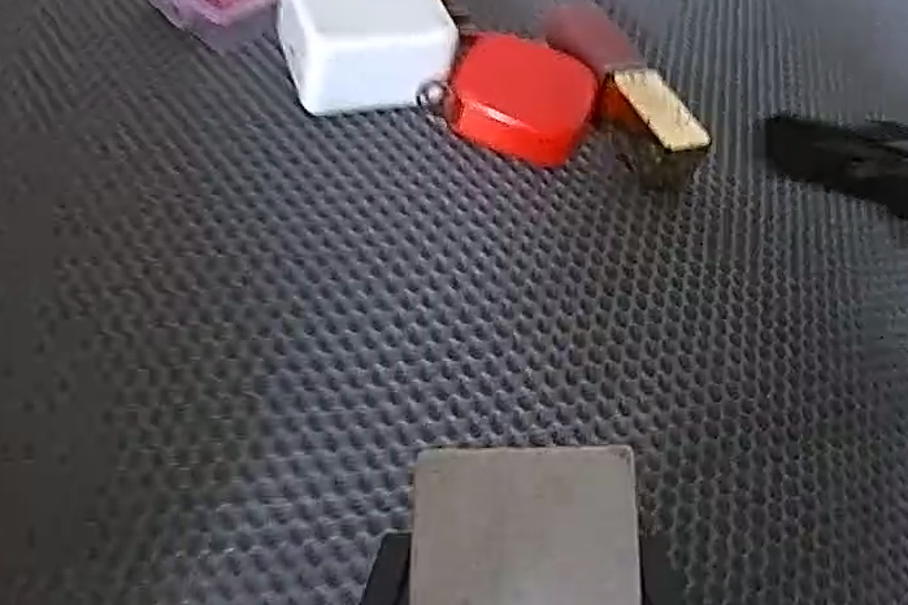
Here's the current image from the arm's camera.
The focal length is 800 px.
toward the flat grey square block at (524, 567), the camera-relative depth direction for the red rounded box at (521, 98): closer
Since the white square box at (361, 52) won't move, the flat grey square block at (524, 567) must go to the left in the image to meet it.
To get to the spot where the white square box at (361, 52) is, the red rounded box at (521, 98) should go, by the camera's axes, 5 centimetres to the left, 1 centimetre up and 2 centimetres back.
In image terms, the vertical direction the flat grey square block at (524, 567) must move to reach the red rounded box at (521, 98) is up.
